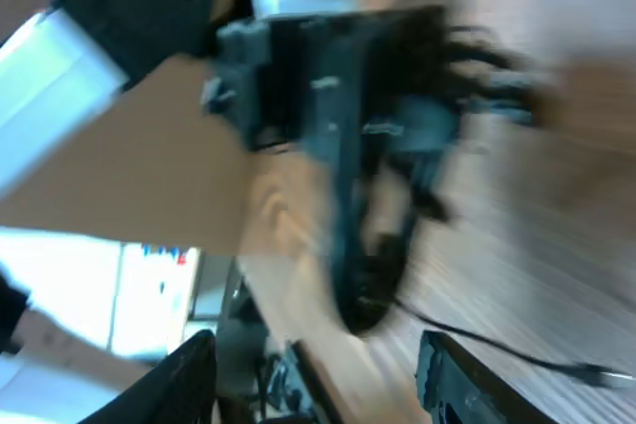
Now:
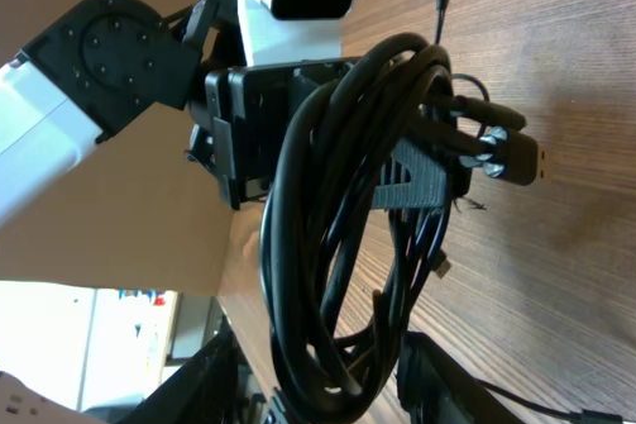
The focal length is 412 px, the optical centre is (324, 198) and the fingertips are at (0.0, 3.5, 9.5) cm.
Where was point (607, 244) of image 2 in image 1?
[609, 205]
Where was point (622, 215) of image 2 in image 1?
[627, 176]
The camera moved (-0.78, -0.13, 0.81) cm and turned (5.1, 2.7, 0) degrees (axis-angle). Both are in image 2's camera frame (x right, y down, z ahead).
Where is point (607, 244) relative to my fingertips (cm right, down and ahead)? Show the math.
Match in image 1: (609, 205)
Lens distortion: small
Corrected for the turn = (609, 205) rotated by (-5.1, -2.7, 0) degrees = (583, 241)
Shift in x = 583 - 607 = -24 px
Pixels from centre = 583 - 324 = 259 px
Depth = (focal length * move right - pixels from centre * move ahead) / shift = (412 * (-0.78) - 259 * 0.81) / (-24) = (-321.36 - 209.79) / (-24) = -531.15 / (-24) = 22.1 cm
Right of the camera: about 15.4 cm
Down from the camera: about 2.5 cm
From the fingertips = (right, down, depth) - fingertips = (15.4, 2.5, 22.1) - (0.0, 3.5, 9.5) = (15.4, -1.0, 12.6) cm
Between the fingers? no
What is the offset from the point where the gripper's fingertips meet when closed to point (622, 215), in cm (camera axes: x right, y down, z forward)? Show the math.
Match in image 1: (627, 176)
Lens distortion: small
Corrected for the turn = (627, 176) rotated by (-5.1, -2.7, 0) degrees = (598, 213)
Shift in x = 598 - 622 = -24 px
Pixels from centre = 598 - 324 = 274 px
Depth = (focal length * move right - pixels from centre * move ahead) / shift = (412 * (-0.78) - 274 * 0.81) / (-24) = (-321.36 - 221.94) / (-24) = -543.3 / (-24) = 22.6 cm
Right of the camera: about 16.6 cm
Down from the camera: about 0.9 cm
From the fingertips = (right, down, depth) - fingertips = (16.6, 0.9, 22.6) - (0.0, 3.5, 9.5) = (16.6, -2.6, 13.1) cm
Between the fingers? no
